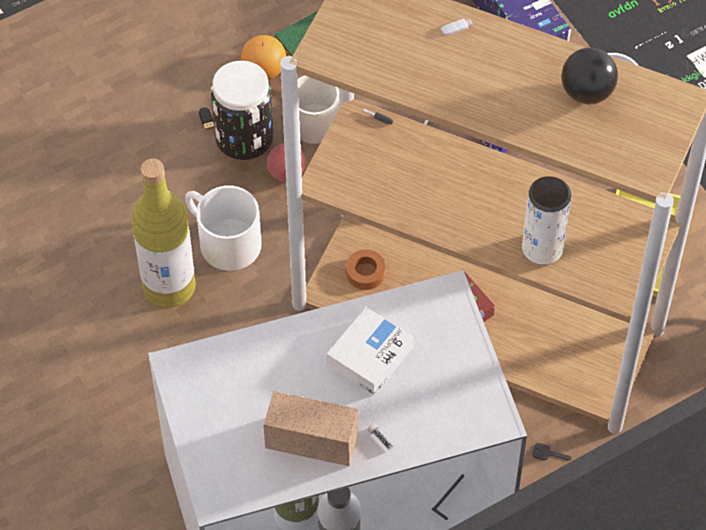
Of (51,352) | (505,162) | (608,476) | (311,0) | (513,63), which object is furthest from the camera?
(311,0)

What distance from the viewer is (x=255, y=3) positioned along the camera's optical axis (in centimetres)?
344.1

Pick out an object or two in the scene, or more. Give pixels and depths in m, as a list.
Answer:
- key [546,452]: 3.040 m
- bottle [162,240]: 3.008 m

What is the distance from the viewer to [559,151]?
2.603 metres

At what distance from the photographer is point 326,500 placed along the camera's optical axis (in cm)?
286.6

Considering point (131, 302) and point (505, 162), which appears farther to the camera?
point (131, 302)

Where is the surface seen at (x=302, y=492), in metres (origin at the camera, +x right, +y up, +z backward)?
(-0.061, -0.275, -2.694)

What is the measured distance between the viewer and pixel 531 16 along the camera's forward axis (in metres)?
3.340

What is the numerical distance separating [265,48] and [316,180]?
462 mm

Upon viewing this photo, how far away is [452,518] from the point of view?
2.987 meters

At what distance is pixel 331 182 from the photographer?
2.918 m

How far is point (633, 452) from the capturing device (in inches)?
95.88

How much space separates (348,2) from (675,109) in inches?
16.47

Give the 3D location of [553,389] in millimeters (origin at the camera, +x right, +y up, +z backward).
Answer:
(277, -172, -3078)

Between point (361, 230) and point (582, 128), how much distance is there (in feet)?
2.150

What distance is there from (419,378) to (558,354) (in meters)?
0.390

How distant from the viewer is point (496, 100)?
264.0cm

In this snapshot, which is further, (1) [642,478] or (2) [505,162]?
(2) [505,162]
